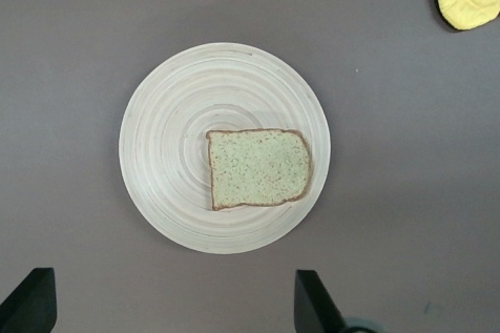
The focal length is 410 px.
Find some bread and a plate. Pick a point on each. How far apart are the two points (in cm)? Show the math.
Bread: pixel (262, 166), depth ≈ 58.3 cm
Plate: pixel (216, 85), depth ≈ 60.3 cm
Offset across the image ≈ 13.4 cm
Depth offset = 60.3 − 58.3 = 2.0 cm
Straight-line distance = √(offset across the image² + depth offset²) = √(13.4² + 2.0²) = 13.5 cm
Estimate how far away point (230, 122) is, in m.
0.610
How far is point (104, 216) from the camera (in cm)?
62.2
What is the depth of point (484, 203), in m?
0.605
